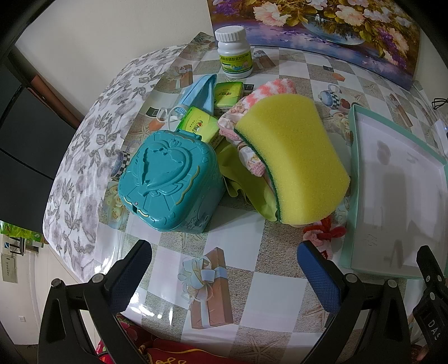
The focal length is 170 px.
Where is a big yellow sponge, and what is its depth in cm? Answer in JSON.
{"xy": [294, 157], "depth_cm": 10.8}
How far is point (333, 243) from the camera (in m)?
0.161
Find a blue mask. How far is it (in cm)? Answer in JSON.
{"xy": [200, 92], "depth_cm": 21.9}
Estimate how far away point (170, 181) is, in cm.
12.8
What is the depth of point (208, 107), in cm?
23.1
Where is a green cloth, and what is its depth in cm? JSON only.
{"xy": [246, 179], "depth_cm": 19.7}
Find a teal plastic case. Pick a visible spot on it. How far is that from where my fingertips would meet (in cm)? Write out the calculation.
Where the fingertips would meet: pixel (222, 237), depth: about 13.1 cm
Teal plastic case: pixel (168, 182), depth: about 12.8 cm
Forward = object depth - fingertip depth = 12.8 - 13.1 = -0.3 cm
Right of the fingertips: about -4.2 cm
Down from the fingertips: about -4.3 cm
Distance = sqrt(forward^2 + right^2 + down^2) = sqrt((-0.3)^2 + (-4.2)^2 + (-4.3)^2) = 6.0 cm
